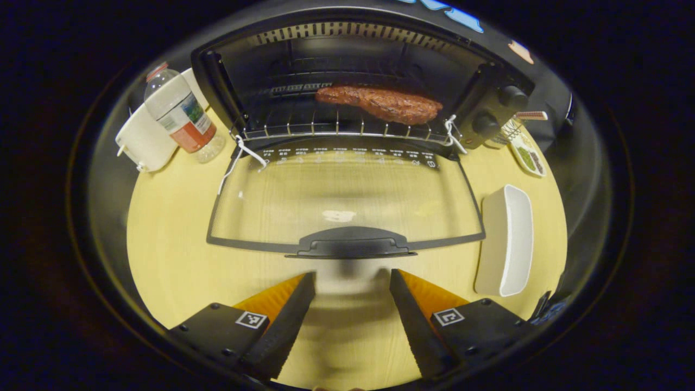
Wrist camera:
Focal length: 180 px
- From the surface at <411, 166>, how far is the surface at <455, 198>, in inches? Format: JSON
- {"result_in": 2.9}
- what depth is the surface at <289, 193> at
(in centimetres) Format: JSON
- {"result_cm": 18.0}
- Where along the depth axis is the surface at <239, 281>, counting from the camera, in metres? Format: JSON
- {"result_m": 0.142}
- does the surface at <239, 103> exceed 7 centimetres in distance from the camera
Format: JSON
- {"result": true}
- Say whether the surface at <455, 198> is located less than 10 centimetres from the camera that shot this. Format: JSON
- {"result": false}
